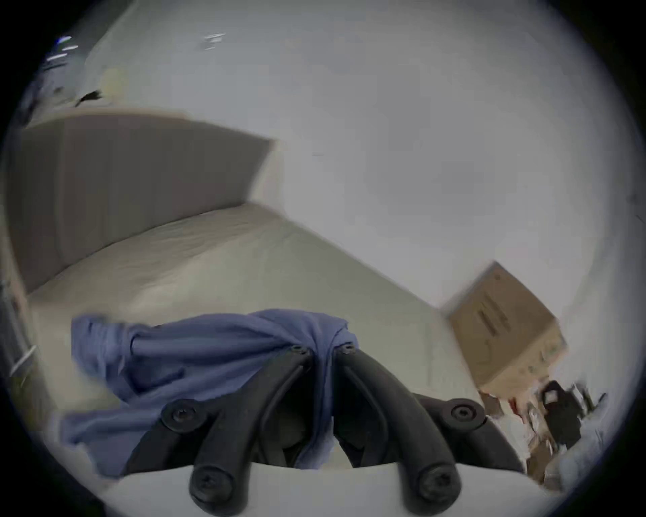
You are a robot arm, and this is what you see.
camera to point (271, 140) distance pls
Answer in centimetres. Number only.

91.9

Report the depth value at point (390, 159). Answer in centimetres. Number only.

84.9

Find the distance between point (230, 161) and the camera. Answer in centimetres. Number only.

68.7

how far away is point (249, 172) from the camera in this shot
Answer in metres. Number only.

0.877

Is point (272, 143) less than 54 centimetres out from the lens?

No.

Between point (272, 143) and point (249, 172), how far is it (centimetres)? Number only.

23.7

